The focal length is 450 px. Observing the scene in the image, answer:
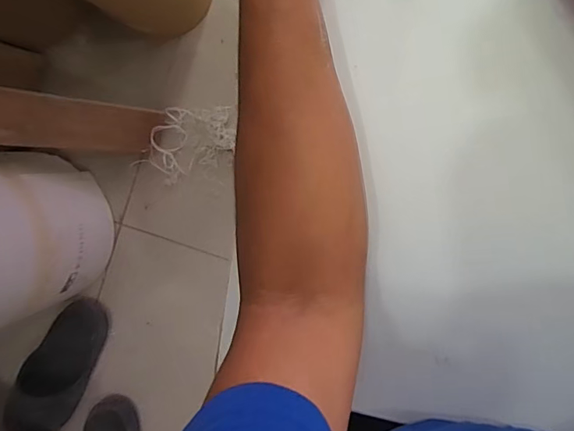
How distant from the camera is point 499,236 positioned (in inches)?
12.69

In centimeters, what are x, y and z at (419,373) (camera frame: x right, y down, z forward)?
(10.7, 12.6, 35.4)

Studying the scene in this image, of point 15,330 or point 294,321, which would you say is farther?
point 15,330

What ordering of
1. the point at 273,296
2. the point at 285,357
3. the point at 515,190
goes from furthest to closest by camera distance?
1. the point at 515,190
2. the point at 273,296
3. the point at 285,357

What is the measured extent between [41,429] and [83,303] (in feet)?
0.79

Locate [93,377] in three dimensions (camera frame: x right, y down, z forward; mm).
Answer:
(-344, 292, 902)

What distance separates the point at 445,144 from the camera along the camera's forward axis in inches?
12.39

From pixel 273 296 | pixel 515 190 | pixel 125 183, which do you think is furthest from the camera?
pixel 125 183

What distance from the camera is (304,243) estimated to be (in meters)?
0.28

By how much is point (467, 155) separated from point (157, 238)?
67.9 centimetres

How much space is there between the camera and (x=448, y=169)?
319mm

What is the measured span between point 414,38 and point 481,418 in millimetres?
297

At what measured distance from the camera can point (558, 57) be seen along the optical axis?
275 millimetres

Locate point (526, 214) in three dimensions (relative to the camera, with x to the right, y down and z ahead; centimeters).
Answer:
(18.0, 0.0, 31.3)

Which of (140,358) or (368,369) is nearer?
(368,369)

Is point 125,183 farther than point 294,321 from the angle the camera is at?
Yes

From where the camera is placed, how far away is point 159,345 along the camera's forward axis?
2.926 feet

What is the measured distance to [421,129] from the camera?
31.6 cm

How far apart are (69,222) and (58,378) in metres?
0.32

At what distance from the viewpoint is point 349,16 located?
12.14 inches

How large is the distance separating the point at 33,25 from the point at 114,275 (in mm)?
441

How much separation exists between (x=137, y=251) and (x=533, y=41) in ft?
2.52

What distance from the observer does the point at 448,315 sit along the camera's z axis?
34.3 centimetres
